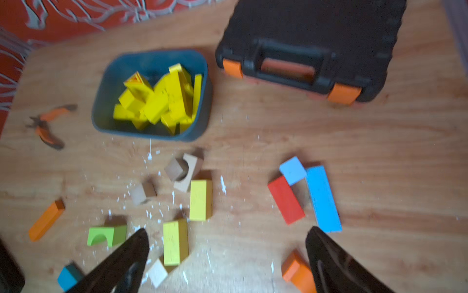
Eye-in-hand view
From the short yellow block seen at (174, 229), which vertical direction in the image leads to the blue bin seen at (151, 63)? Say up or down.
up
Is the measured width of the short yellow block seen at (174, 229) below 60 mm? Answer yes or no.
yes
